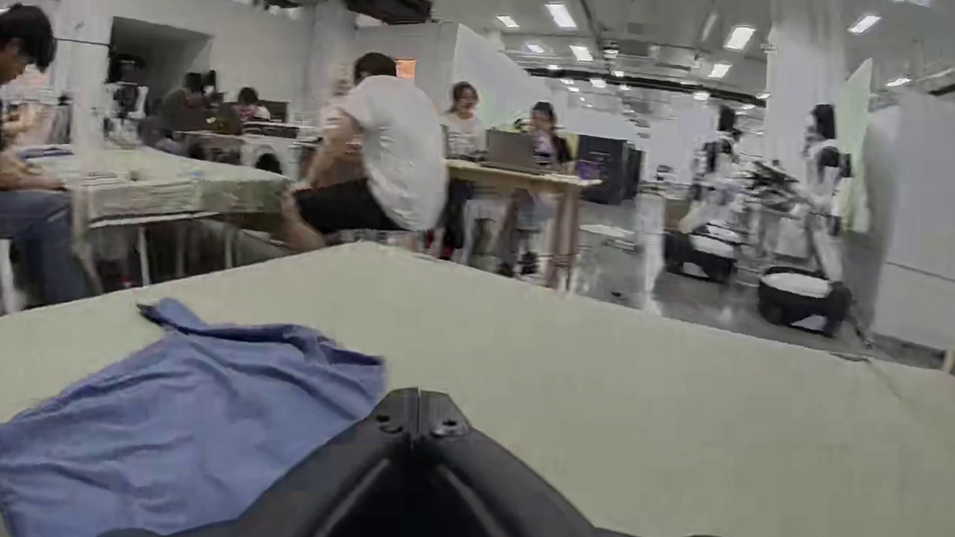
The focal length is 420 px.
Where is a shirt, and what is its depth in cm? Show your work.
Location: (404, 158)
Endpoints: (377, 75), (429, 228)
Apparent size = √((429 − 377)² + (228 − 75)²) = 162 px
Real size ≈ 68.9 cm
Depth = focal length × real size ÷ apparent size = 420 × 68.9 ÷ 162 = 178.6 cm
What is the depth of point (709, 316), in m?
2.30
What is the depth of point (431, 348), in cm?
72.0
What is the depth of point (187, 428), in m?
0.40
